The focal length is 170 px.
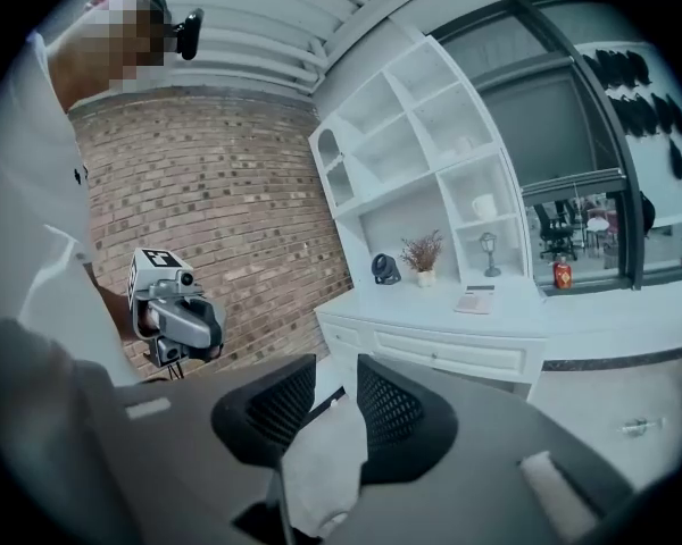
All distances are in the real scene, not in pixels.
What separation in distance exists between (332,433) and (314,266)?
112.5 cm

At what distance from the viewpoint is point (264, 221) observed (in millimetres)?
983

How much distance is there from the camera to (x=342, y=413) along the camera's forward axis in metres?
0.981

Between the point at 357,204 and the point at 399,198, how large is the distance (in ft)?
1.021

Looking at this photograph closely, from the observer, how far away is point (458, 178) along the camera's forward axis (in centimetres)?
72.8

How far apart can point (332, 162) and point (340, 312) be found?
929mm

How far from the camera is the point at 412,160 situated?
88.8 cm

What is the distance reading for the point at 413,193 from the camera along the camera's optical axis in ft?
3.236

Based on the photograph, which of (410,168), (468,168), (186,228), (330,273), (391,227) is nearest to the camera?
(468,168)

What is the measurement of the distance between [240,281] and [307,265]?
44.7 cm

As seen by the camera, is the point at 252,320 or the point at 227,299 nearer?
the point at 227,299

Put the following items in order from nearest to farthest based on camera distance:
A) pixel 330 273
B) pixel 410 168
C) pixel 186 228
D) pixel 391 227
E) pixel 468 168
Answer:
pixel 468 168 < pixel 186 228 < pixel 410 168 < pixel 391 227 < pixel 330 273

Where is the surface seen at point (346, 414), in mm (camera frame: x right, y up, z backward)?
(37, -971, -964)

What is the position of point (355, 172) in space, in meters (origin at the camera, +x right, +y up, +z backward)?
(0.084, 0.591, -0.924)

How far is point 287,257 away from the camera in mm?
1064

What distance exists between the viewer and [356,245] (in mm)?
1268

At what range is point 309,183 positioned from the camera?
4.025 ft

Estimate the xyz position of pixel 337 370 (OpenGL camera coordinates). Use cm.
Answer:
(-2.6, -65.6, -104.8)

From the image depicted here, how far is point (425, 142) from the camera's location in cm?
62.5

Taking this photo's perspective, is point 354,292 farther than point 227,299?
Yes

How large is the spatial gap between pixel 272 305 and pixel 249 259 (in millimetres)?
304

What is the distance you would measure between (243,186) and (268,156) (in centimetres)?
32.5
